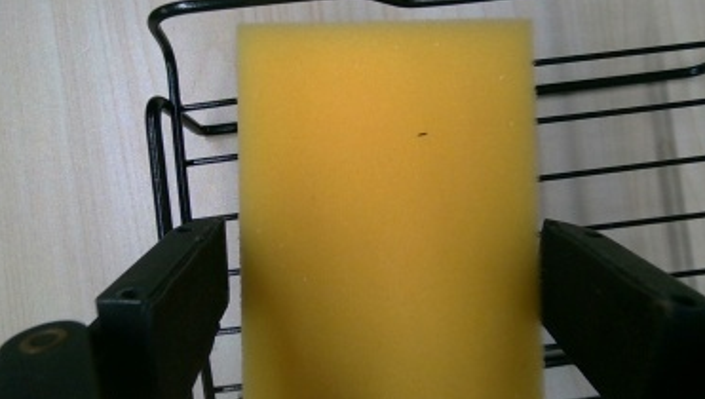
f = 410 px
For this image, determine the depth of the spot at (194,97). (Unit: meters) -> around 0.163 meters
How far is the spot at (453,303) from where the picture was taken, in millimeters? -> around 96 millimeters
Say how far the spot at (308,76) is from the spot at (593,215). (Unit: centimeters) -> around 13.3 centimeters
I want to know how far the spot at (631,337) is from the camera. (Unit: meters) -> around 0.066 meters
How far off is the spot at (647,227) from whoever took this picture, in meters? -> around 0.167 meters
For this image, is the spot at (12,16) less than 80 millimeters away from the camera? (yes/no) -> no
